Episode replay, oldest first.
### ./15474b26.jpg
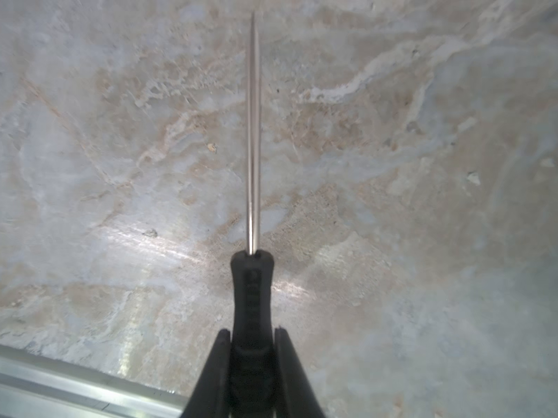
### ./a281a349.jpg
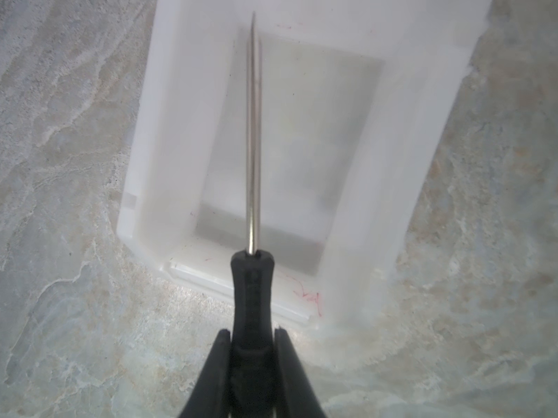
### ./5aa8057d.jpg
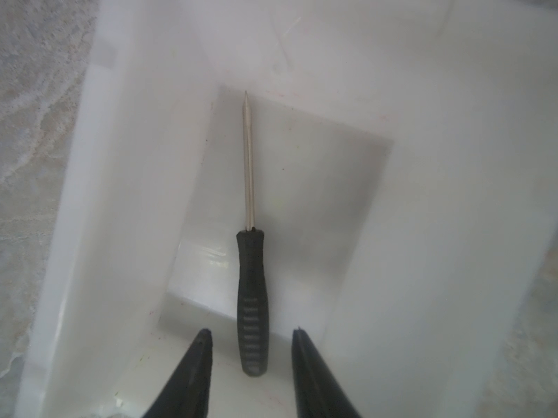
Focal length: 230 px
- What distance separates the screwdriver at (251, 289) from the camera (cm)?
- 13.4 cm.
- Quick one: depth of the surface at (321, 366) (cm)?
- 7.3 cm.
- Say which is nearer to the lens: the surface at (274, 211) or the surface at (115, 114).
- The surface at (115, 114).
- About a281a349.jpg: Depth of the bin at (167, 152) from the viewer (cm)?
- 12.8 cm.
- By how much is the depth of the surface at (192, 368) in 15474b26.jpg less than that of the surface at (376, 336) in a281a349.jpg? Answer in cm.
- 3.9 cm.
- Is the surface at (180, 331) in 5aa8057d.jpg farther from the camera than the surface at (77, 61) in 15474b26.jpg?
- Yes.
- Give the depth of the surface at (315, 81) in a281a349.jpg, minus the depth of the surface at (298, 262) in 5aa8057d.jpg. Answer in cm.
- 2.5 cm.
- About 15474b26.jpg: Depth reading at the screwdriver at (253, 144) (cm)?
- 12.9 cm.
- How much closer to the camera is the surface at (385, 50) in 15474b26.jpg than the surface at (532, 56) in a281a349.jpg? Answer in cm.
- 3.1 cm.
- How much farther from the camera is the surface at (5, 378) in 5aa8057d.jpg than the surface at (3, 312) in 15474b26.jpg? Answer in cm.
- 2.1 cm.
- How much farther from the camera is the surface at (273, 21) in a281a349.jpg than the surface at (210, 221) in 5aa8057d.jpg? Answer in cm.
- 2.1 cm.
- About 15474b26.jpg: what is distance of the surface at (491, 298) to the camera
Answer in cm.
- 15.5 cm.
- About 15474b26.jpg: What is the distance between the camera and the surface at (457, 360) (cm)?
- 16.0 cm.
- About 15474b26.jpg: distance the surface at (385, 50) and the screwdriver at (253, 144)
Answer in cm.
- 8.4 cm.
